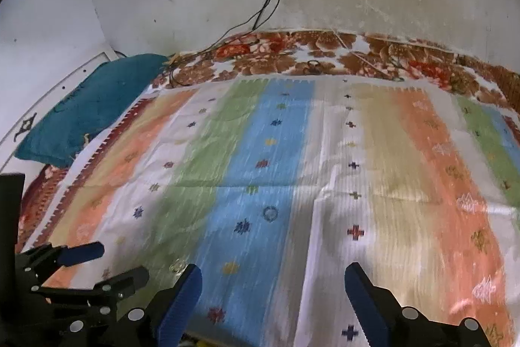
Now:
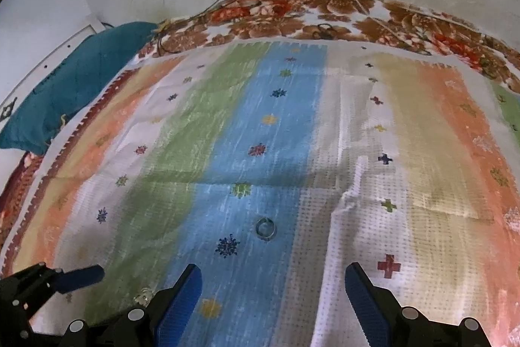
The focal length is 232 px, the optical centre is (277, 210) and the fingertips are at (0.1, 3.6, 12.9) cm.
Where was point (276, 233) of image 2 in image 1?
[277, 215]
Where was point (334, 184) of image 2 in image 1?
[316, 183]
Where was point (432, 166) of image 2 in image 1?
[392, 168]
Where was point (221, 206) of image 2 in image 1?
[237, 200]
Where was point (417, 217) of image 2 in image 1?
[376, 201]
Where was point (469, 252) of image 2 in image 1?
[421, 224]
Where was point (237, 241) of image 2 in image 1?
[250, 222]
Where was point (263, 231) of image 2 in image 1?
[268, 215]
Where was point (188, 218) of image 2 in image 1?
[213, 210]
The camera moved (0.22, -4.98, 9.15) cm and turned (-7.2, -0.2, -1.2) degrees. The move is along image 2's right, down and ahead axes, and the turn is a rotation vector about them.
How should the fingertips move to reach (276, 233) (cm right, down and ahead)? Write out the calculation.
In image 1: (277, 215)
Lens distortion: small
Without the rotation = (277, 215) rotated by (7.2, 0.2, 1.2) degrees = (278, 186)
Parallax in y = 186 - 233 = -47 px
Pixels from centre = 186 - 210 = -24 px
Depth = (focal length · move down - pixels from centre · move ahead) / parallax = (232 · (-4.98) - (-24) · 9.15) / (-47) = (-1155.36 - (-219.6)) / (-47) = -935.76 / (-47) = 19.9 cm
Right of the camera = (x - centre x) · depth / focal length = (276 - 277) · 19.9 / 232 = -0.1 cm
Down from the camera = (y - centre y) · depth / focal length = (233 - 210) · 19.9 / 232 = 2.0 cm
Offset = (right, down, depth) - fingertips = (-0.1, 2.0, 19.9) - (0.1, 3.6, 12.9) = (-0.2, -1.6, 7.0) cm
Between the fingers? no
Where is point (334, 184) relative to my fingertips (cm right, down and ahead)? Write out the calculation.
In image 1: (316, 183)
Lens distortion: small
Without the rotation = (316, 183) rotated by (7.2, 0.2, 1.2) degrees = (319, 154)
Parallax in y = 154 - 184 = -30 px
Pixels from centre = 154 - 210 = -56 px
Depth = (focal length · move down - pixels from centre · move ahead) / parallax = (232 · (-4.98) - (-56) · 9.15) / (-30) = (-1155.36 - (-512.4)) / (-30) = -642.96 / (-30) = 21.4 cm
Right of the camera ≈ 5.4 cm
Down from the camera ≈ -2.4 cm
Offset = (right, down, depth) - fingertips = (5.4, -2.4, 21.4) - (0.1, 3.6, 12.9) = (5.3, -6.0, 8.5) cm
Between the fingers? no
